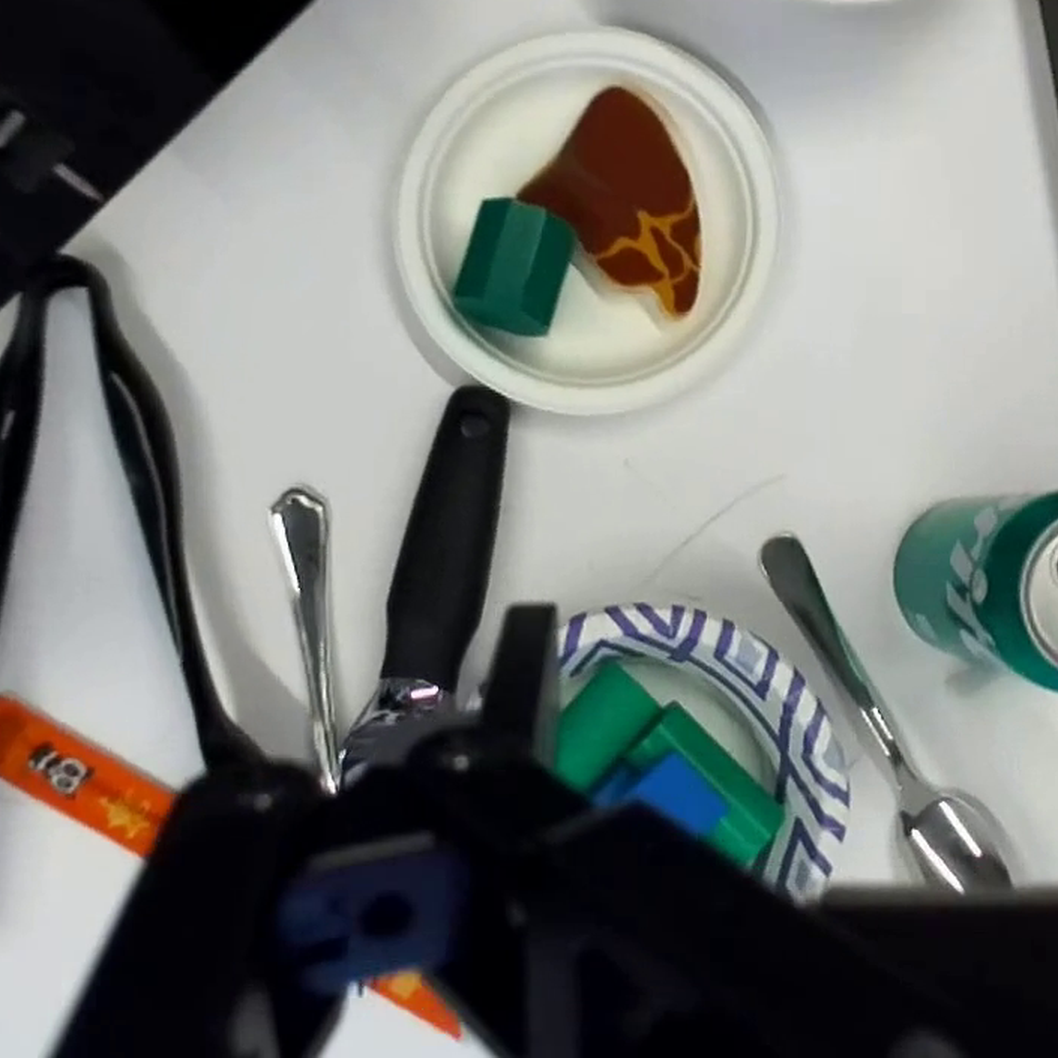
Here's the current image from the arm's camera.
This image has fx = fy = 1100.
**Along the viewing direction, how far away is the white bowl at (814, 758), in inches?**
16.0 inches

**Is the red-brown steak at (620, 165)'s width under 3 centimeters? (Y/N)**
N

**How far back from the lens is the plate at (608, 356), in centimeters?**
44.1 centimeters

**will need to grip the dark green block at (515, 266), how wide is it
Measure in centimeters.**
3.8 centimeters

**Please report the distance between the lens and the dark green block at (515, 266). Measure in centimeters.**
40.2 centimeters

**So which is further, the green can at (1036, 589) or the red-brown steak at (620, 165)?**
The red-brown steak

